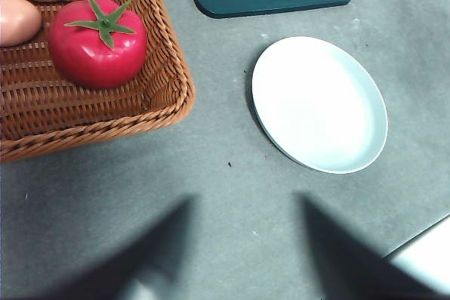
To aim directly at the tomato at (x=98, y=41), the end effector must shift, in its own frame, up.
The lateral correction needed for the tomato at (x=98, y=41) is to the left.
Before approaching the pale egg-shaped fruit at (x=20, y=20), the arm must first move 20.0 centimeters to the left and 4.7 centimeters up.
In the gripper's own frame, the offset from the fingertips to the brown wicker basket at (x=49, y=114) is 17.9 centimeters to the left, 3.4 centimeters down and 18.7 centimeters forward.
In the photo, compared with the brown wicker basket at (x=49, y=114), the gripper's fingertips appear lower.
